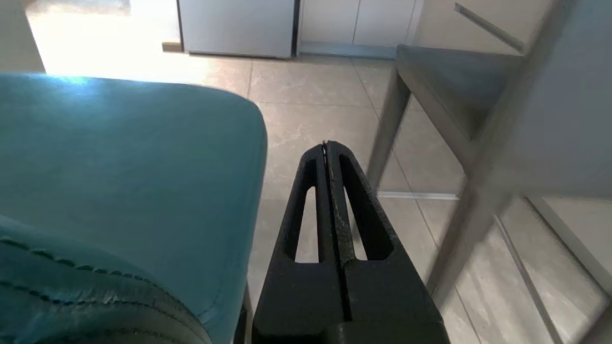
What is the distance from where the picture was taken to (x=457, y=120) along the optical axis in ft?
1.68

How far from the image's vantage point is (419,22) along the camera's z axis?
2160 mm

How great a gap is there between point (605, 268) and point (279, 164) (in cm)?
106.7

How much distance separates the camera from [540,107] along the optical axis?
37.8cm

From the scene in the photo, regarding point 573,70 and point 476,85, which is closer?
point 573,70

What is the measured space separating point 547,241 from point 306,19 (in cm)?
167.5

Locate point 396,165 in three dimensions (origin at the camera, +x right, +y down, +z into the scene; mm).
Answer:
(363, -29, 1454)

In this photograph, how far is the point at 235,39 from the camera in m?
2.15

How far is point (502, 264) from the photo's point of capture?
1100 millimetres

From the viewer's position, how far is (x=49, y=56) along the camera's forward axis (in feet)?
6.11

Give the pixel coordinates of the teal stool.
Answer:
(106, 161)

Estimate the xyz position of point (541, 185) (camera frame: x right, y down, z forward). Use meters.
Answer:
(0.284, 0.016, 0.436)

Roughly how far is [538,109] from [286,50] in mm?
1957

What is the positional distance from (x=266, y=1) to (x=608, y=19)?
1.95m

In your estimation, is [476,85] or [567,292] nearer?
[476,85]

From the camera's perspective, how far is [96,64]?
1.86m

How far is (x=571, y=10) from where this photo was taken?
1.050 ft
